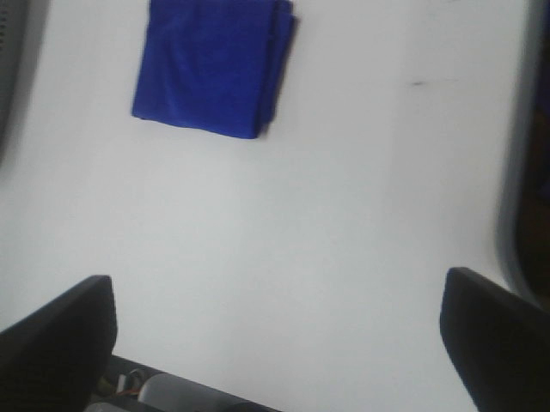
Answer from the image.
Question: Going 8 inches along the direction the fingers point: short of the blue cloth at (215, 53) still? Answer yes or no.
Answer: yes

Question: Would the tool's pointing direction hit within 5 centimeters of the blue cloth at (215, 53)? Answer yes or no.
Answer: no

